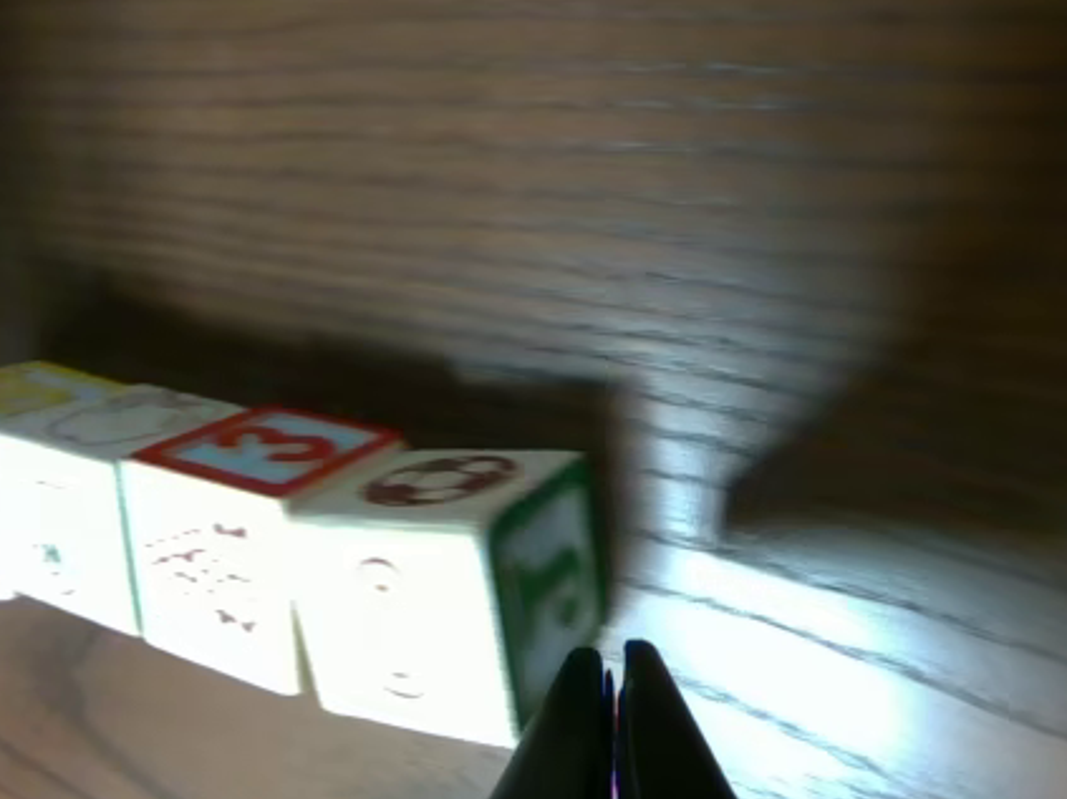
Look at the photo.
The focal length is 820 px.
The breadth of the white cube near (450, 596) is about 4.1 cm.
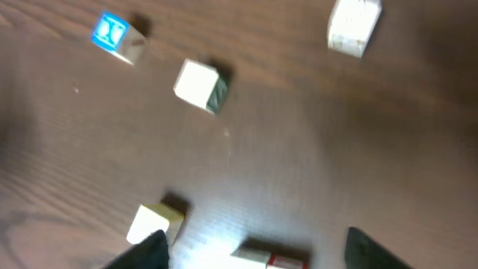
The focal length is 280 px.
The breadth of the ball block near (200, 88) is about 4.2 cm.
